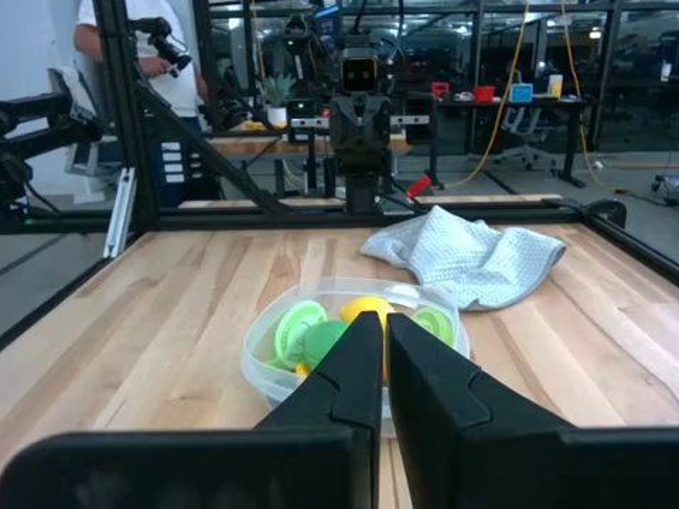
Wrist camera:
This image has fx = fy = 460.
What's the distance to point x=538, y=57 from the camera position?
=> Around 4198 millimetres.
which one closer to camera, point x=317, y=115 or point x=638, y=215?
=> It looks like point x=317, y=115 is nearer.
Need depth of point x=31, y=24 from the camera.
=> It's roughly 3209 millimetres from the lens.
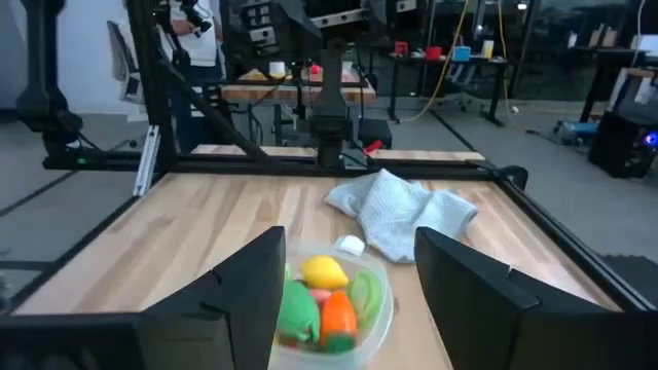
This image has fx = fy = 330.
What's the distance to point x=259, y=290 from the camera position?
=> Around 74 millimetres.
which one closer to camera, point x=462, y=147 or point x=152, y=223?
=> It looks like point x=152, y=223 is nearer.
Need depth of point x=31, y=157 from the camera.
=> It's roughly 2860 millimetres from the lens.
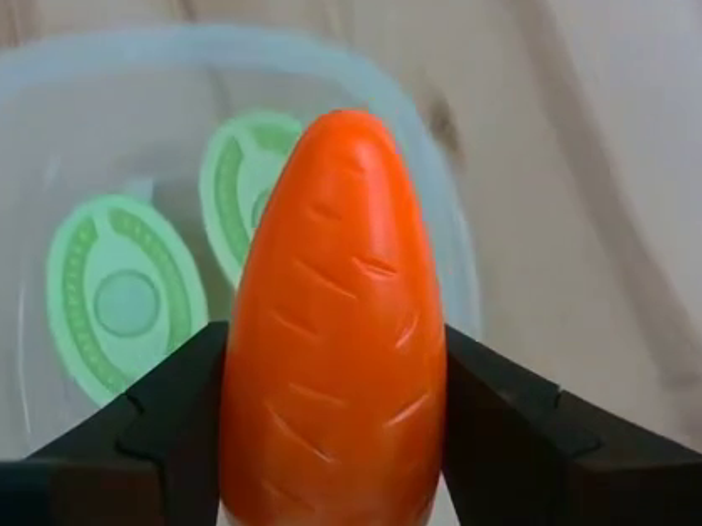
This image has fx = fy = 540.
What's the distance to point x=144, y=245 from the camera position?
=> Around 167 millimetres.
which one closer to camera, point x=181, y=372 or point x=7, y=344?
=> It looks like point x=181, y=372 is nearer.
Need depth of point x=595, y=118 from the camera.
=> It's roughly 199 millimetres from the lens.
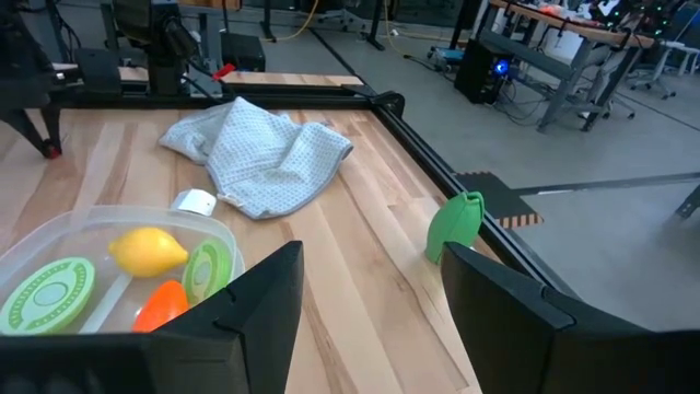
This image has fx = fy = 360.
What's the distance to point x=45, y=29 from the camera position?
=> Around 1369 millimetres.
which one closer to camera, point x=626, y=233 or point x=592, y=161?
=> It looks like point x=626, y=233 is nearer.
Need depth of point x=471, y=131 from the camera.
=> It's roughly 2982 millimetres from the lens.
